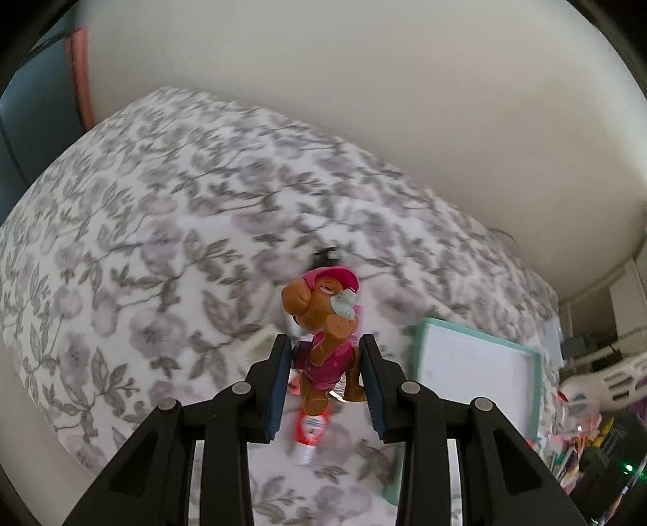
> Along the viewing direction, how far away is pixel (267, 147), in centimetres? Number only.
38.9
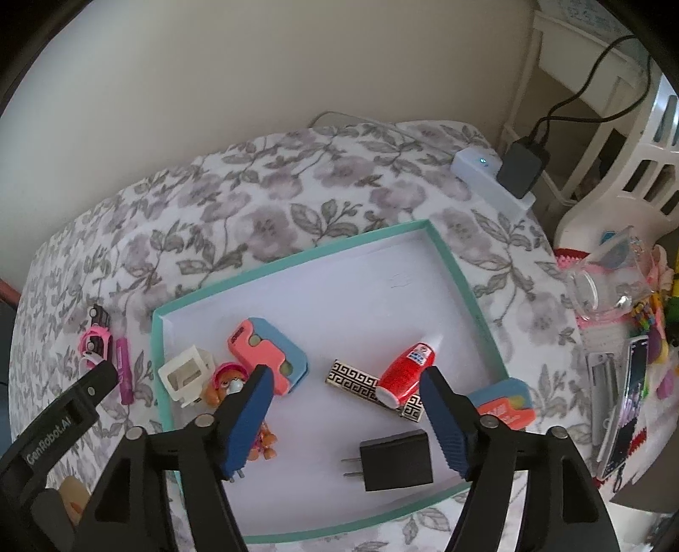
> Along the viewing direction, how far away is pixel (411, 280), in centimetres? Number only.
23.9
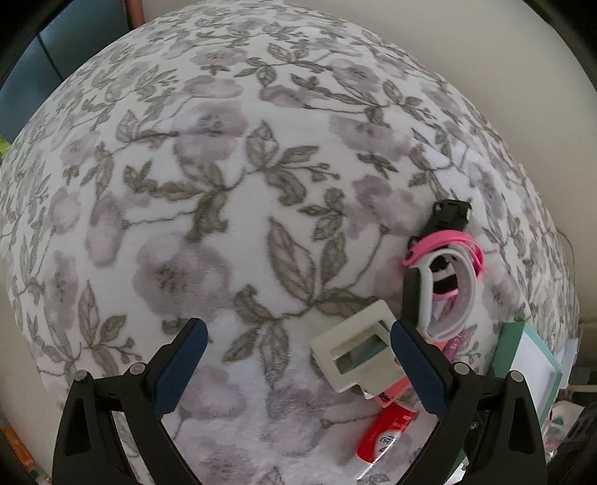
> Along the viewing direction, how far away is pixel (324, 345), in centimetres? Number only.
12.7
